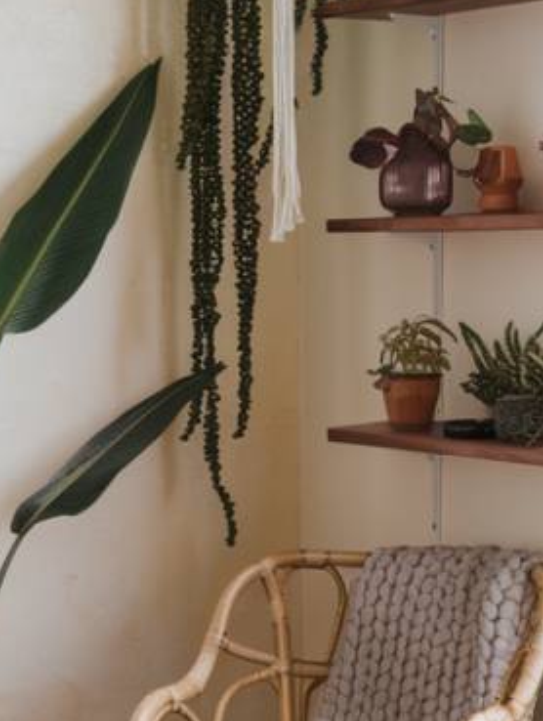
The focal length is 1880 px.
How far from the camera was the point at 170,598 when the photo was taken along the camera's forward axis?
3.62 m

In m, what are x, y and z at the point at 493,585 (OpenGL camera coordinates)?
(0.36, -0.36, -3.04)

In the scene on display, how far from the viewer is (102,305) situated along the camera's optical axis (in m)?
3.50

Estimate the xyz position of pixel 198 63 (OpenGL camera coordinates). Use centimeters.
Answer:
(-13, 54, -345)

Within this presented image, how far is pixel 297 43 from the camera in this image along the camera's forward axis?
3619mm

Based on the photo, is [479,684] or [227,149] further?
[227,149]

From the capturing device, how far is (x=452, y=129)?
3.24 m

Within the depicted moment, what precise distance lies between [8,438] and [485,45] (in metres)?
1.09

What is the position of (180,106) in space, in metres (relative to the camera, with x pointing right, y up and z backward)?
(-0.17, 0.48, -3.57)

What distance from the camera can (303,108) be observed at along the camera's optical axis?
145 inches

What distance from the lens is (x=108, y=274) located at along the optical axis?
11.5 ft

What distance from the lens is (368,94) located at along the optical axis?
11.6ft

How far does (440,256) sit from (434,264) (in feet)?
0.06

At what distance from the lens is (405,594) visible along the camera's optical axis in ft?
10.3

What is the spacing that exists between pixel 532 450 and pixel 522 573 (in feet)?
0.68

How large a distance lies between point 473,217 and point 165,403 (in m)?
0.64

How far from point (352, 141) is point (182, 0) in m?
0.42

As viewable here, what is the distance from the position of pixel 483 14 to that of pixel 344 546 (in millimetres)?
1054

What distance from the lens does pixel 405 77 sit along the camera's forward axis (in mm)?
3462
